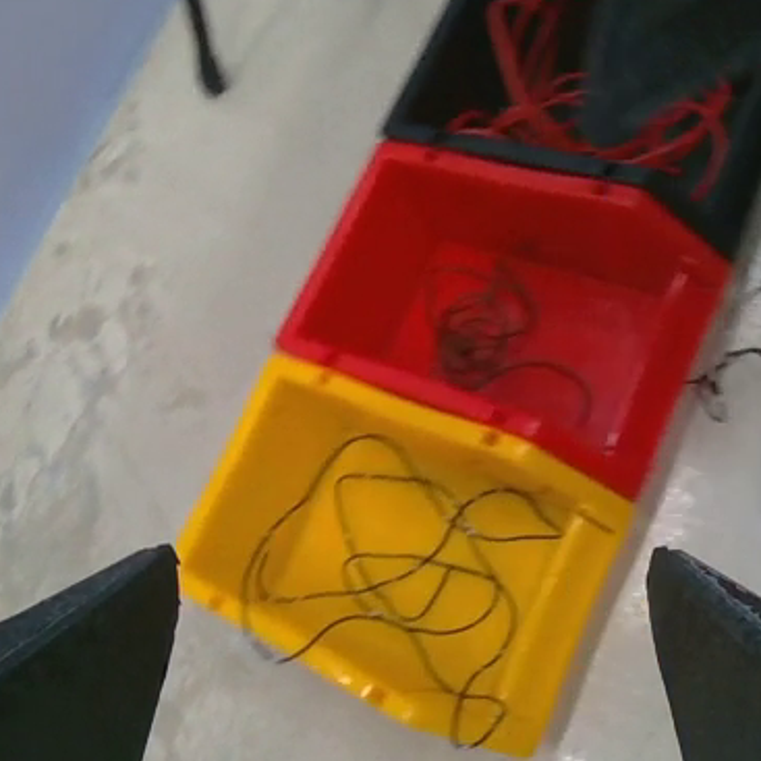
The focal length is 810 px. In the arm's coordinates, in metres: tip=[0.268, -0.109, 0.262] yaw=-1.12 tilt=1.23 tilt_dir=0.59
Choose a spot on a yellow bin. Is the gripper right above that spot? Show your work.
Yellow bin: at (392, 542)
Where the gripper would land: (626, 673)
Gap right in the image ~ -0.113 m
Gap up in the image ~ 0.069 m
Image right, in the arm's axes = (cos(yaw), sin(yaw)) = (cos(-1.12), sin(-1.12)) = (0.436, -0.900)
Image up, in the arm's axes = (-sin(yaw), cos(yaw)) = (0.900, 0.436)
Move = gap right * image right + gap up * image up = -0.113 * (0.436, -0.900) + 0.069 * (0.900, 0.436) = (0.013, 0.132) m
New position = tip + move = (0.268, -0.109) + (0.013, 0.132) = (0.281, 0.023) m
Length of the move = sqrt(0.013**2 + 0.132**2) = 0.133 m
Lined up (within 0.02 m)? 0.133 >= 0.02, so no
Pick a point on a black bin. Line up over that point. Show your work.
Black bin: at (453, 81)
Where the gripper would land: (626, 673)
Gap right in the image ~ -0.056 m
Gap up in the image ~ 0.296 m
Image right, in the arm's axes = (cos(yaw), sin(yaw)) = (cos(-1.12), sin(-1.12)) = (0.436, -0.900)
Image up, in the arm's axes = (-sin(yaw), cos(yaw)) = (0.900, 0.436)
Move = gap right * image right + gap up * image up = -0.056 * (0.436, -0.900) + 0.296 * (0.900, 0.436) = (0.242, 0.179) m
New position = tip + move = (0.268, -0.109) + (0.242, 0.179) = (0.510, 0.070) m
Length of the move = sqrt(0.242**2 + 0.179**2) = 0.301 m
Already lined up (within 0.02 m)? 0.301 >= 0.02, so no
